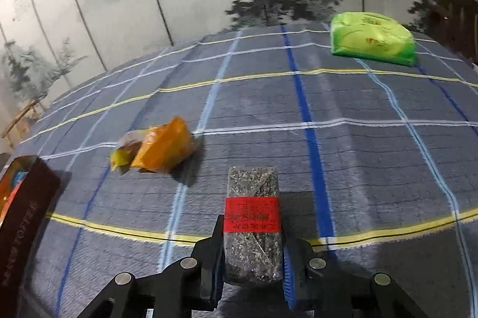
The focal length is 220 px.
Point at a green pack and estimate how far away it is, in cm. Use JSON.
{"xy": [363, 35], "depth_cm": 24.6}
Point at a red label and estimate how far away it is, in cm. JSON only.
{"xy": [245, 213], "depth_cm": 10.0}
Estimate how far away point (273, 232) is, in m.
0.094
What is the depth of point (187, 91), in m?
0.282
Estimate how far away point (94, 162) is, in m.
0.219
